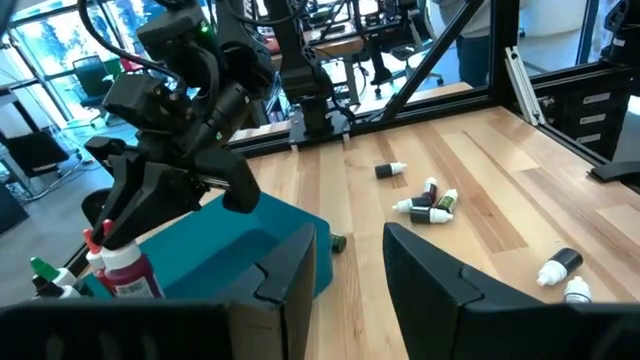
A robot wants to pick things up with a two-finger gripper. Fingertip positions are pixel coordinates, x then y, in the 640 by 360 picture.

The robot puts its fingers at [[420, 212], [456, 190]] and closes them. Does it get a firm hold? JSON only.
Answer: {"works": false, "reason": "finger_hits_object"}

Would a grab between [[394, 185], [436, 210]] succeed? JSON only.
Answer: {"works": false, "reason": "finger_hits_object"}

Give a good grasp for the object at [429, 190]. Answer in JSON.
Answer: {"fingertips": [[390, 208], [464, 205]]}

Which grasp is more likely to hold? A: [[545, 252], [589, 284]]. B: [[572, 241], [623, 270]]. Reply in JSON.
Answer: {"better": "A", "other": "misses"}

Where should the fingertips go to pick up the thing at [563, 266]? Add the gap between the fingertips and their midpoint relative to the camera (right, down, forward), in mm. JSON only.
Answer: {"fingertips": [[535, 261], [579, 287]], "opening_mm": 39, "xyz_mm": [212, 82, 290]}

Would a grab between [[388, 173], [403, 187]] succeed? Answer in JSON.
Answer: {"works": false, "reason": "finger_hits_object"}

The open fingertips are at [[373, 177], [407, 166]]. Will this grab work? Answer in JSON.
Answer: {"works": true}

